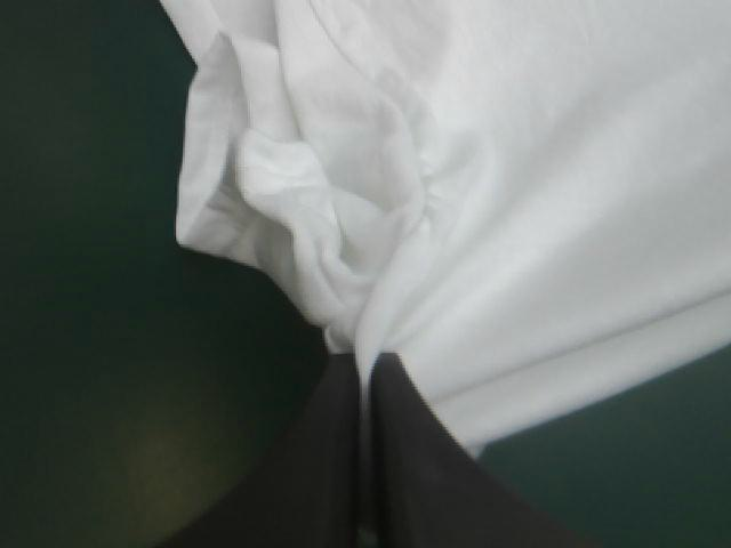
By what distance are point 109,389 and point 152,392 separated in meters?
0.018

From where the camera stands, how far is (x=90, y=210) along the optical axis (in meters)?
0.242

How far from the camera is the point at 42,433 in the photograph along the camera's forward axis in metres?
0.232

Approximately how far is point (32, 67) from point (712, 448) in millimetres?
320

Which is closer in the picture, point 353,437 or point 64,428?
point 353,437

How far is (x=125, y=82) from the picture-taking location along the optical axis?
24.6 centimetres

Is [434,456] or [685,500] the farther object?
[685,500]

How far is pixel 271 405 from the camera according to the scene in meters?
0.227

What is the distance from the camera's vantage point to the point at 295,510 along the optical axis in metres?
0.065

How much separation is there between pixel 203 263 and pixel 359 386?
0.151 metres

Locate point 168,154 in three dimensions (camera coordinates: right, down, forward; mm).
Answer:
(-82, -39, 242)

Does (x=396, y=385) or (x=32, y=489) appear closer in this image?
(x=396, y=385)

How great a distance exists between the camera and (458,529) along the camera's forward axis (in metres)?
0.061

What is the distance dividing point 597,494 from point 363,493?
151mm

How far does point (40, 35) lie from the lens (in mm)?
250

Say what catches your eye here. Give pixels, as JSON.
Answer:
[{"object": "T-shirt", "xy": [457, 228]}]

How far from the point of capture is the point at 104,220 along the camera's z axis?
0.241 m

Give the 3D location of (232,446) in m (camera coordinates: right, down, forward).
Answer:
(-0.051, 0.080, 0.226)
